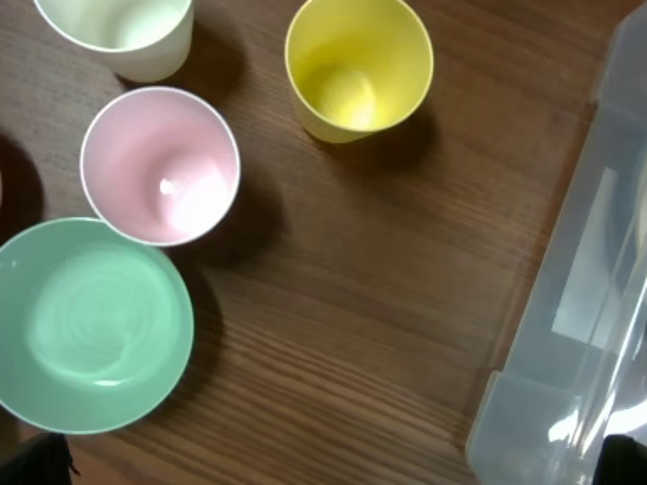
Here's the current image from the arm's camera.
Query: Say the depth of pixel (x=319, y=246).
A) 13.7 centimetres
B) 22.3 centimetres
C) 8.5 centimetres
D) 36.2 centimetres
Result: D) 36.2 centimetres
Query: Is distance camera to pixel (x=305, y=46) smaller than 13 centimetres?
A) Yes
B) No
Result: B) No
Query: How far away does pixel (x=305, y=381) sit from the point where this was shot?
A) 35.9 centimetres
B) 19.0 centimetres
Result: A) 35.9 centimetres
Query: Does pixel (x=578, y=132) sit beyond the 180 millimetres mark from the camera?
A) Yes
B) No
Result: A) Yes
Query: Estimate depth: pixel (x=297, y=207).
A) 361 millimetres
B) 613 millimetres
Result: A) 361 millimetres
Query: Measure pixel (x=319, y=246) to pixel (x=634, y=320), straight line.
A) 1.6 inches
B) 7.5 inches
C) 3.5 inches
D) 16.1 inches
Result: B) 7.5 inches
